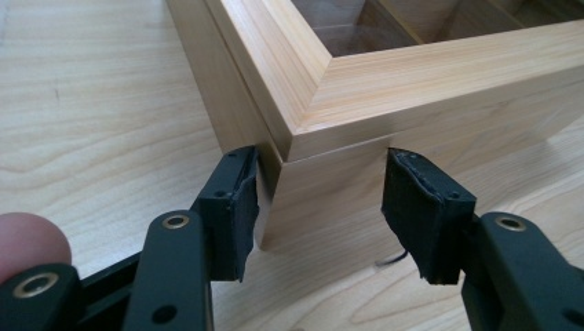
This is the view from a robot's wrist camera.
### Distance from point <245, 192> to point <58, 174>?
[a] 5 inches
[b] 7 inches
[a] 5 inches

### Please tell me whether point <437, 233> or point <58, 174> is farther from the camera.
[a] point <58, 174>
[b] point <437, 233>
[a] point <58, 174>

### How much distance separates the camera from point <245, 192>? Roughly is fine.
3 inches

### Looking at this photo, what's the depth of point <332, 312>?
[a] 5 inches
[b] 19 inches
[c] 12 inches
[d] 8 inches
[a] 5 inches

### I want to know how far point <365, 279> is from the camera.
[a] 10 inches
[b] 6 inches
[b] 6 inches

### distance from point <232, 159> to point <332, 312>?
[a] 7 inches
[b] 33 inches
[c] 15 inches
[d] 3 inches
[d] 3 inches

